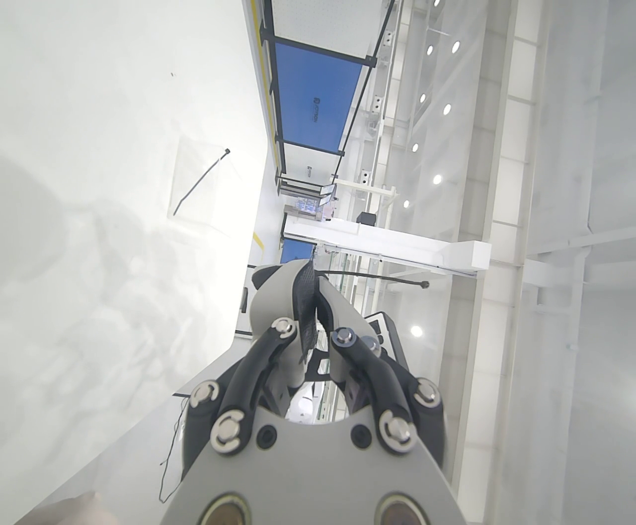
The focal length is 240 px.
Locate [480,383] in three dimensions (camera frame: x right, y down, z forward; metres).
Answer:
(2.045, 1.301, 2.730)

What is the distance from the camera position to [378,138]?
469.2 centimetres

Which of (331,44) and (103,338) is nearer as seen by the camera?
(103,338)

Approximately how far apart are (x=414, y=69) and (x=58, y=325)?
6.62 meters

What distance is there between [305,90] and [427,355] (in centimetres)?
388.5

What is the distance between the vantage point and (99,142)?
0.509 ft

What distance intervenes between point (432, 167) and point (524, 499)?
477.6cm

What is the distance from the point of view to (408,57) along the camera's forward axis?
14.904 feet

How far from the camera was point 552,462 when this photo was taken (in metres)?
2.06

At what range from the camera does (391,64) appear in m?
4.43

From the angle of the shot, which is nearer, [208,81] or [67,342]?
[67,342]

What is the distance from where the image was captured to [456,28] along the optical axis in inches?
146.34

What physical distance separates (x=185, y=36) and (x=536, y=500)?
399.8 centimetres

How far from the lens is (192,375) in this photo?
38.3 centimetres

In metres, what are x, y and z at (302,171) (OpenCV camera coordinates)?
(-0.165, -1.626, 3.434)

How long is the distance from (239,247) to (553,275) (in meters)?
3.33

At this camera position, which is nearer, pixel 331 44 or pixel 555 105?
pixel 331 44

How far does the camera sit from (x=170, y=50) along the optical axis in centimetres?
20.2

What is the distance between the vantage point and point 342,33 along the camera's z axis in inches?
62.05

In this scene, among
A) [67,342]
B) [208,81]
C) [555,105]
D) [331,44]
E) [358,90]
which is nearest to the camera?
[67,342]

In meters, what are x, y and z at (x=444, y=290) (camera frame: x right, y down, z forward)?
(2.036, 0.197, 3.474)

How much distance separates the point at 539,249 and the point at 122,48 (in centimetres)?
366.3

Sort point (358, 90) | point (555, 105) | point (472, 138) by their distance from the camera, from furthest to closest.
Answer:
point (472, 138)
point (555, 105)
point (358, 90)
